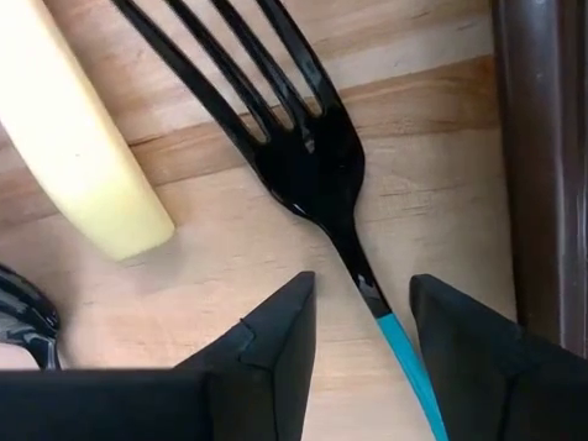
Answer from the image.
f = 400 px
d(the spot at pixel [155, 131], the fork @ [295, 158]) (inches)	1.3
direct distance the spot at pixel [15, 281]–the spot at pixel [120, 116] (inches)	2.3
depth at the fork @ [295, 158] (inches)	3.6
the spot at pixel [499, 115] → the spot at pixel [242, 200] length (inches)	2.4
the spot at pixel [499, 115] depth from viewpoint (inches)	3.2
Euclidean distance the spot at pixel [582, 187] to the spot at pixel [201, 292] (inches)	3.8
